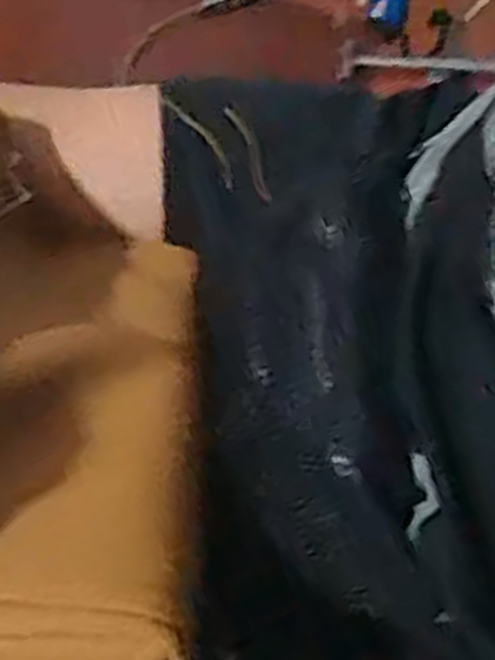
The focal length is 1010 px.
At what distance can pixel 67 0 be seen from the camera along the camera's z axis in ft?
3.605

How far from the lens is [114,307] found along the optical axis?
443 millimetres

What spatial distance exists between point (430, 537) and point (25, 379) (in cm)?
15.6

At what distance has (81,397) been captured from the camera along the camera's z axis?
1.237ft

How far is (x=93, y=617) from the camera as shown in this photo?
0.305 metres

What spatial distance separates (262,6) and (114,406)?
763mm

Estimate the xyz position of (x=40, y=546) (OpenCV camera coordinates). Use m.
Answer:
(-0.064, 0.066, 0.319)

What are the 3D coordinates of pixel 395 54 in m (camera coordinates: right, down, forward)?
(0.155, -0.286, 1.026)

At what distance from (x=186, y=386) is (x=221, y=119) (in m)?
0.159

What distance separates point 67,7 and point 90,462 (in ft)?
2.837

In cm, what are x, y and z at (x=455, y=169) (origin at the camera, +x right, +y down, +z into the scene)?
(8.6, -6.6, 41.4)

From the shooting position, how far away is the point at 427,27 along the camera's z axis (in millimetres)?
1049

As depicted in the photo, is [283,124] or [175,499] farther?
[283,124]

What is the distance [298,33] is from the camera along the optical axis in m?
1.036

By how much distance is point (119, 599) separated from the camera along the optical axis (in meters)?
0.311

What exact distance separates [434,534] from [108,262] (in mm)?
201

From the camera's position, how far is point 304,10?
41.21 inches

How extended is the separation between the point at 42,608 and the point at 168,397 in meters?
0.118

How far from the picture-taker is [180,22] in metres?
1.019
